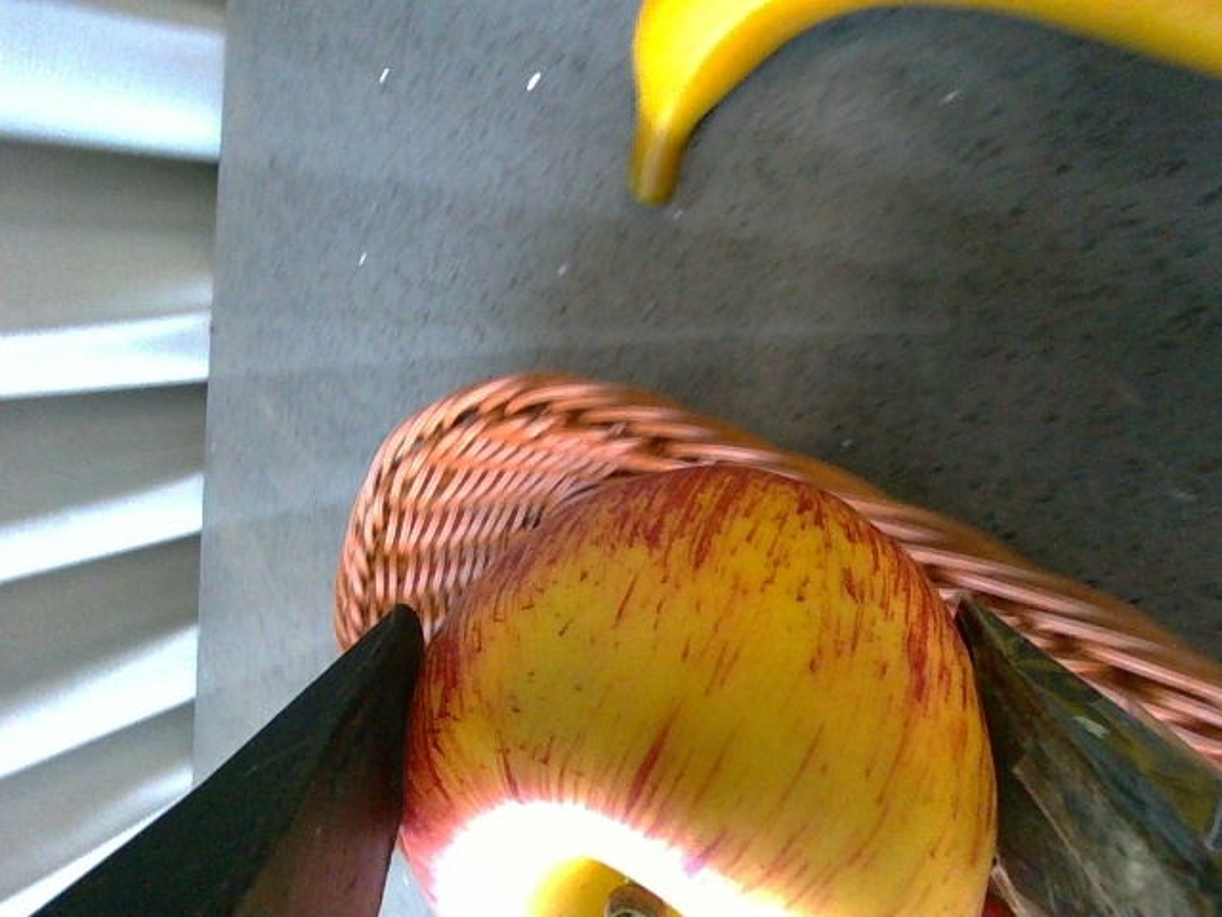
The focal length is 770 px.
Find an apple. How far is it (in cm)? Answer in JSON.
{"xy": [697, 705], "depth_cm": 7.0}
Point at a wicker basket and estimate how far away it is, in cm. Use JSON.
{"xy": [464, 507], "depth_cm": 27.2}
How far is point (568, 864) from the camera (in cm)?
7.7
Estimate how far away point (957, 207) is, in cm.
19.1
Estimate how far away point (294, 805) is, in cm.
6.6
